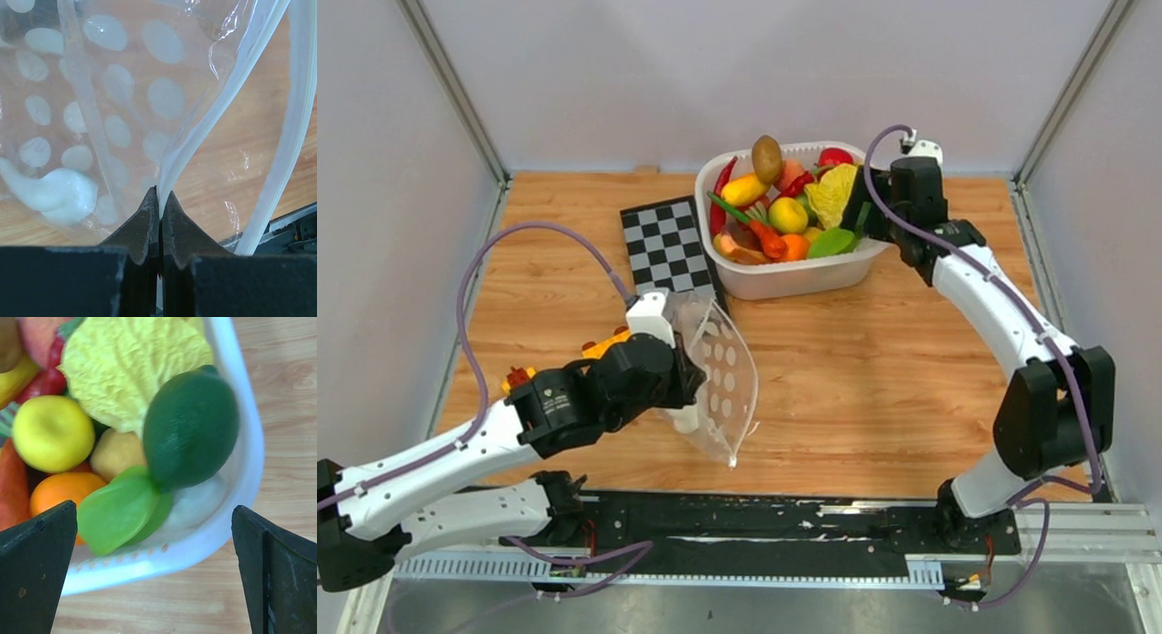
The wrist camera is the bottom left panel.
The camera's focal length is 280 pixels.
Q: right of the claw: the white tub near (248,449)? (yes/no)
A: yes
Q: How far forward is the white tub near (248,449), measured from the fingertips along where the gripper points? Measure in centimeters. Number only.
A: 5.7
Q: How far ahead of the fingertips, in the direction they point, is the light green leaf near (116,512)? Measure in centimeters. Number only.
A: 3.0
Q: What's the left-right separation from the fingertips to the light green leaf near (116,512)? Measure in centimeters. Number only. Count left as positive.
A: 3.0
